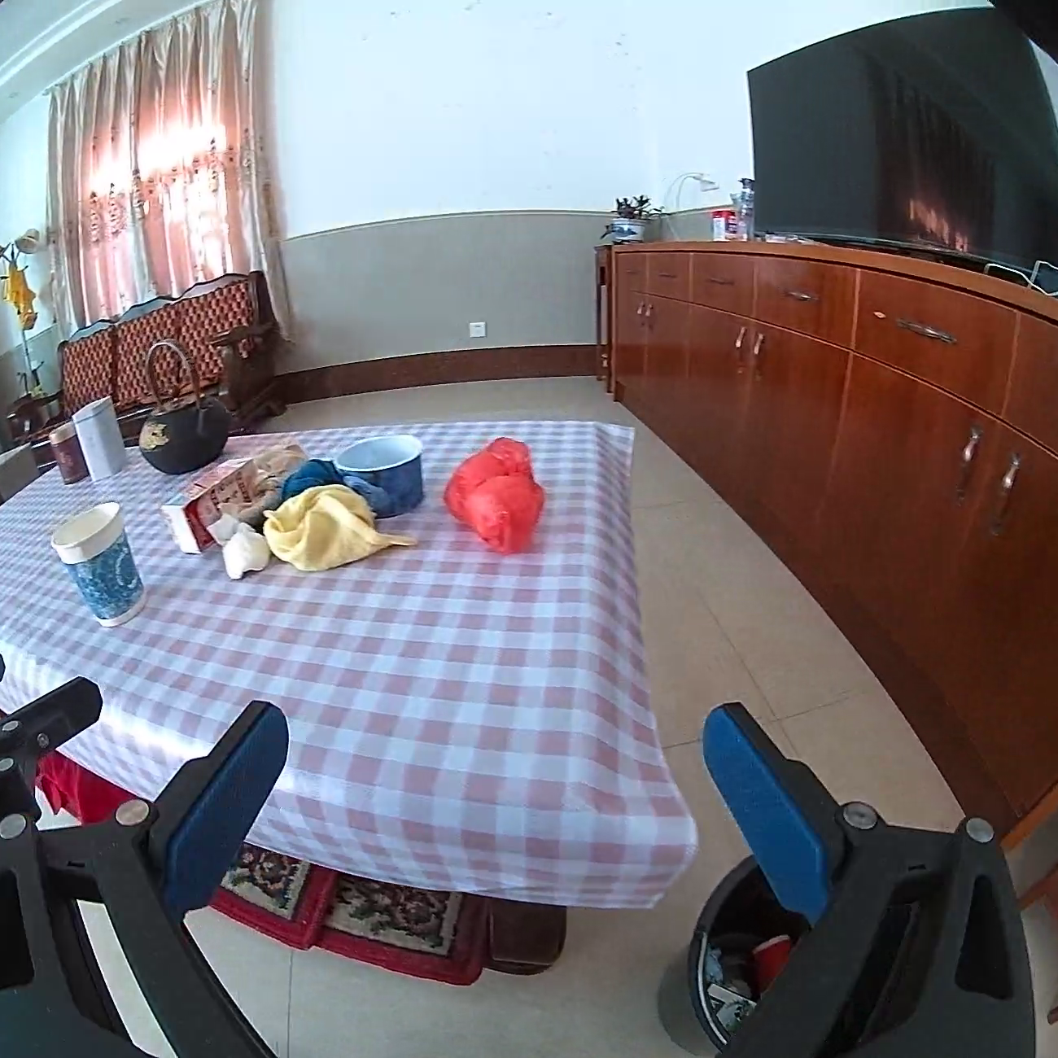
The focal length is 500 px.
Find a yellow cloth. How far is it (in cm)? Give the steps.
Pixel: (323, 526)
Endpoints: (324, 486), (347, 563)
Size in pixels = √((347 - 324)² + (563 - 486)²) = 80 px
True size ≈ 6.2 cm
Distance from the camera = focal length · true size / size in pixels = 500 · 6.2 / 80 = 38.8 cm
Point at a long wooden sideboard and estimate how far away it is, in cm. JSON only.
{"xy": [815, 398], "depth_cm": 87.2}
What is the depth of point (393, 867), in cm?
24.3
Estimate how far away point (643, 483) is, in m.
1.512
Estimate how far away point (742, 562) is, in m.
1.125
